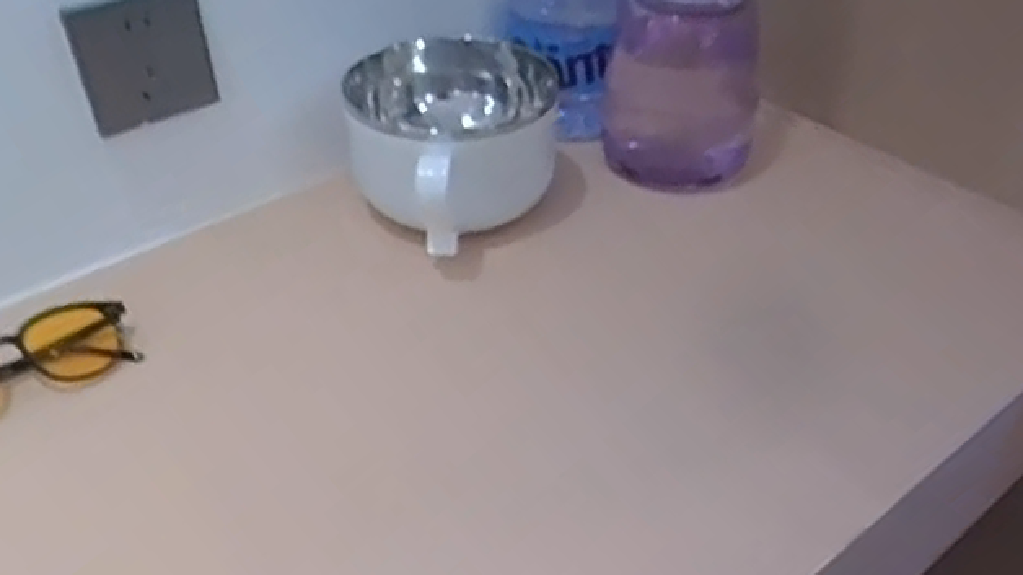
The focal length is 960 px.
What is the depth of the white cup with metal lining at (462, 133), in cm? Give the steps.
Endpoints: (449, 37), (449, 258)
Real size ≈ 16.1 cm
Size in the image = 258 - 37 = 221 px
Depth = focal length · real size / size in the image = 960 · 16.1 / 221 = 69.9 cm
